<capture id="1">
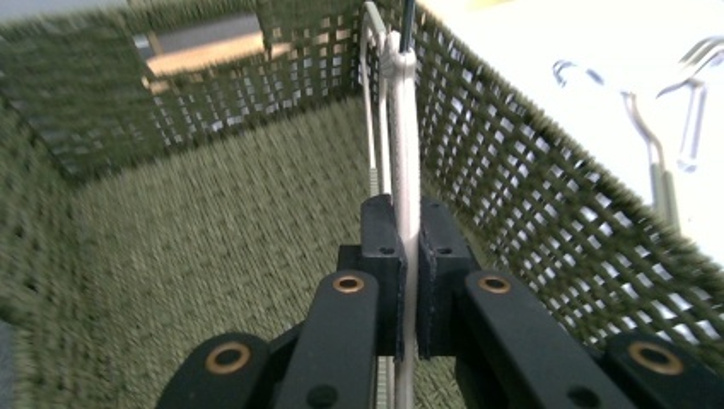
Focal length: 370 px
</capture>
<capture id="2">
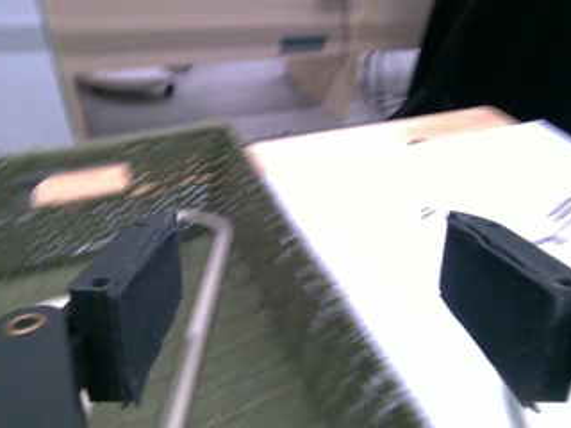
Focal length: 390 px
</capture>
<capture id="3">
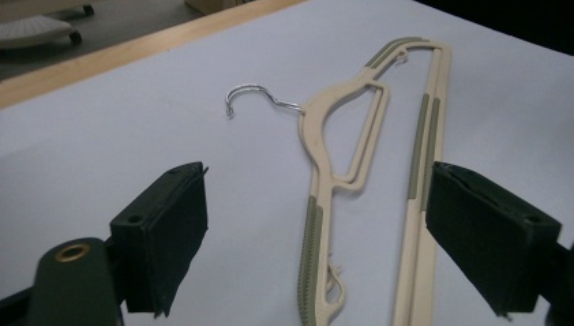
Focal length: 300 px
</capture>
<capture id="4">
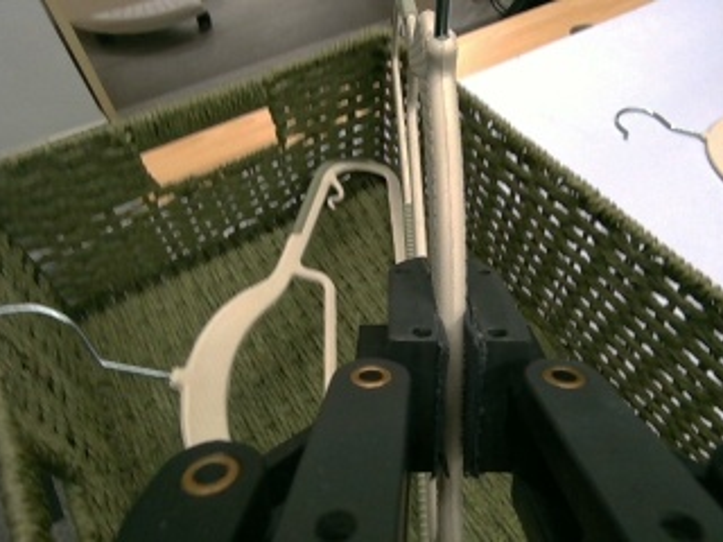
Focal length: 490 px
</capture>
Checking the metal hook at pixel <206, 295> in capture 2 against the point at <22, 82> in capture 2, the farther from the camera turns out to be the point at <22, 82> in capture 2.
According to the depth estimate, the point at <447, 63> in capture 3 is 14 inches from the camera.
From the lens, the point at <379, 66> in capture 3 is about 14 inches away.
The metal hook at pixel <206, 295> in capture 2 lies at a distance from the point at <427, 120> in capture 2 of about 21 inches.
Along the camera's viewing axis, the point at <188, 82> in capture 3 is 13 inches out.
